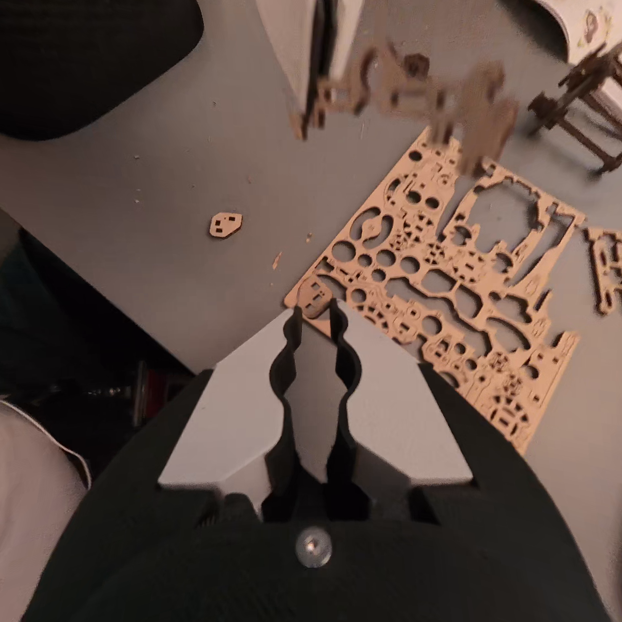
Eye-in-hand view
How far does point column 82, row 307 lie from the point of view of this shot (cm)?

31.7 cm

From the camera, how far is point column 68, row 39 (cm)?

23.8 cm

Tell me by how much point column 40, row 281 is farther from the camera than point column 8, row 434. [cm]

10.6 cm

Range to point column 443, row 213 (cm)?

22.4 cm

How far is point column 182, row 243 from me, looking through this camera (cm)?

20.8 cm

